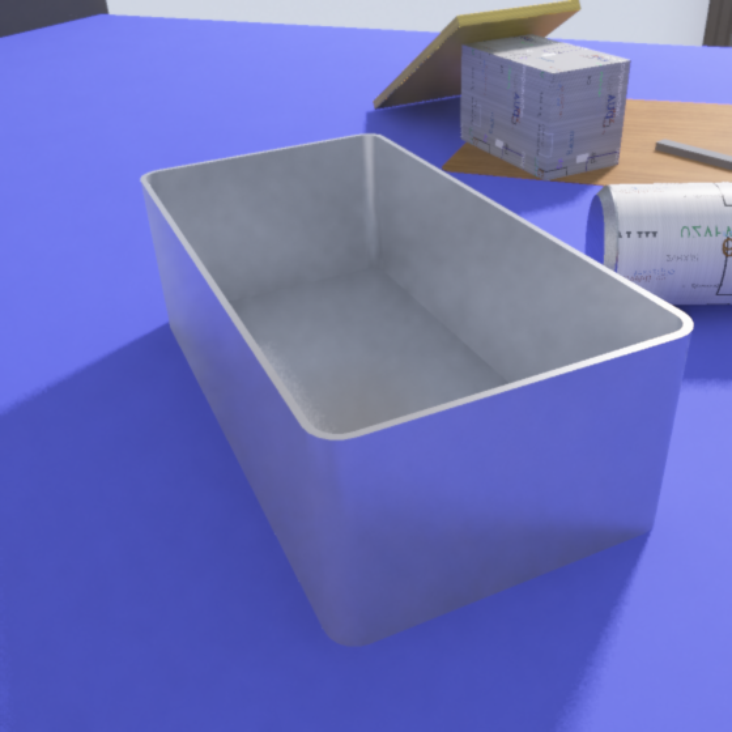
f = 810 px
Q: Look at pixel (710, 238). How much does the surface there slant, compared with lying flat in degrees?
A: 61
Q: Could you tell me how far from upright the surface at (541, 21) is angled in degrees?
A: 58
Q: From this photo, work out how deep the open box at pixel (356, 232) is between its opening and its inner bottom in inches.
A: 2.7
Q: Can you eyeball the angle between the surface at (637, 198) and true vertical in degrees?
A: 73
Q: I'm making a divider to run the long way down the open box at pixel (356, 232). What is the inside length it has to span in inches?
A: 8.1
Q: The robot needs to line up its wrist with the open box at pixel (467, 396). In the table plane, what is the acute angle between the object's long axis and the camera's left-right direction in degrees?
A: 66
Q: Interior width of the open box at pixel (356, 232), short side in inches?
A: 4.2
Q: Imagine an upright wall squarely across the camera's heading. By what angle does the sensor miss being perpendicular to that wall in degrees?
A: 58
